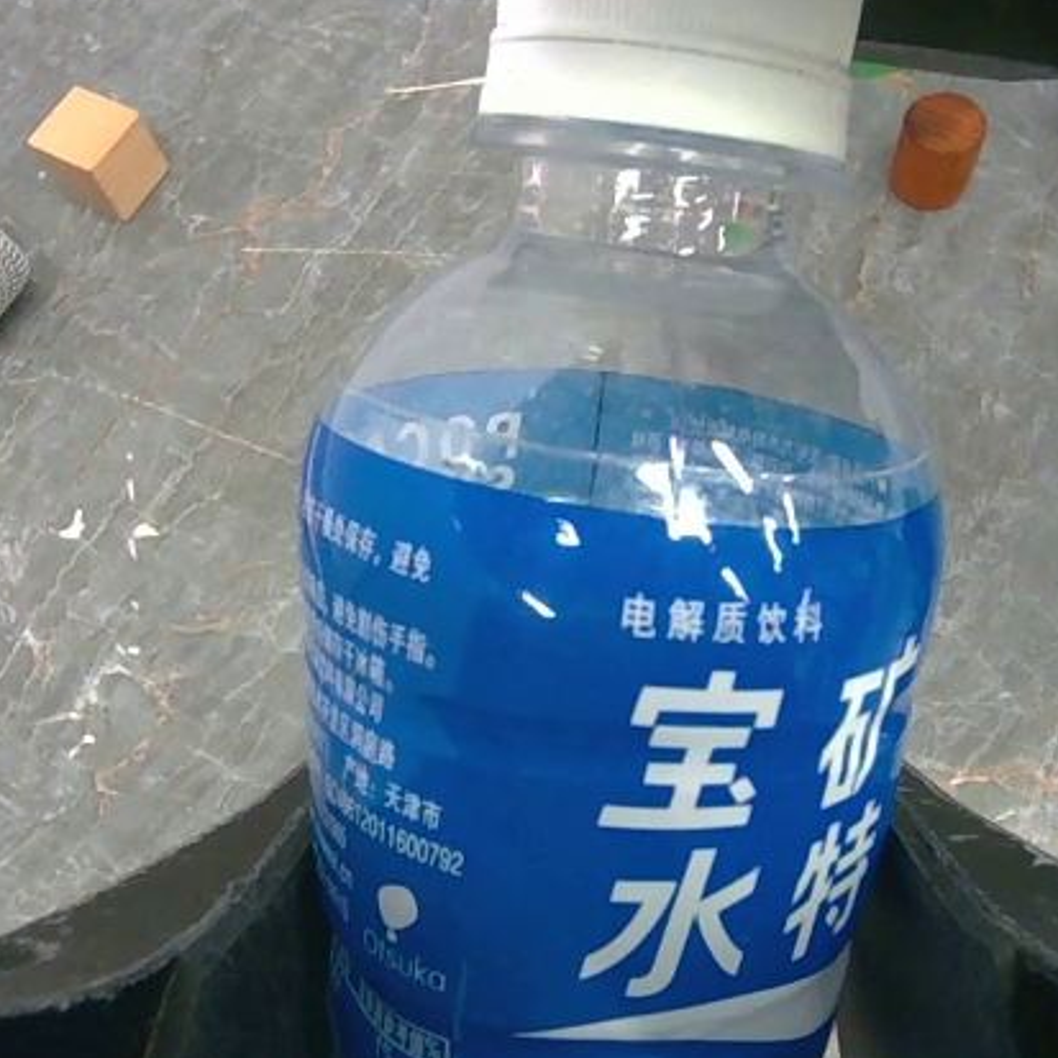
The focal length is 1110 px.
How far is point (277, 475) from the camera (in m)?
0.380
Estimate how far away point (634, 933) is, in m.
0.082
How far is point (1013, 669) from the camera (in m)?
0.351
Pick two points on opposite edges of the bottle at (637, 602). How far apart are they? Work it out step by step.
Physical size ≈ 5.1 cm
Edge pixels: (303, 602), (936, 602)
Size in the image = 936 - 303 = 633 px
